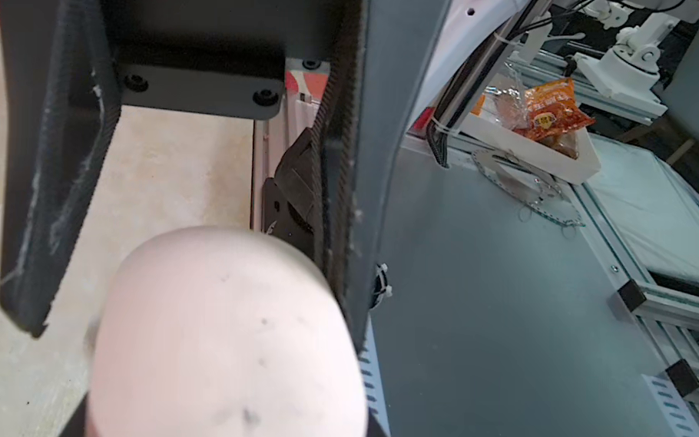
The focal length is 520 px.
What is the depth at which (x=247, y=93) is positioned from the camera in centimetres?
13.0

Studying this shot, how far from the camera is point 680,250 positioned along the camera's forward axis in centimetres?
106.8

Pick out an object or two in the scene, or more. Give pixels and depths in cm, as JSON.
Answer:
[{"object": "case", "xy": [223, 383], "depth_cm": 7.3}]

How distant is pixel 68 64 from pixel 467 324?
590 millimetres

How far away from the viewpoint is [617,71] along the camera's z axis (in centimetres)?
128.1

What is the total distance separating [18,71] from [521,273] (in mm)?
719

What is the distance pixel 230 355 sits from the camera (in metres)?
0.076

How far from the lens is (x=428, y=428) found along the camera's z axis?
531 millimetres

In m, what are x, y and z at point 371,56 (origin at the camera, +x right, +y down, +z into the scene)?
(0.004, -0.030, 0.102)

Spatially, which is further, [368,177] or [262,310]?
[368,177]

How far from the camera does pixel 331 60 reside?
0.130 m

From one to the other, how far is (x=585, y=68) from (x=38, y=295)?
1.372m

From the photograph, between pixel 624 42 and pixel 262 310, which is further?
pixel 624 42

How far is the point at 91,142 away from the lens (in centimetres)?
10.9

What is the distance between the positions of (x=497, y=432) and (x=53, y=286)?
1.740 feet

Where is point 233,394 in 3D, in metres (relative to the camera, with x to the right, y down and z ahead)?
(-0.016, 0.022, 0.073)

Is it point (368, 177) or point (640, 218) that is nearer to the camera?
point (368, 177)

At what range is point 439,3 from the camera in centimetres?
10.7
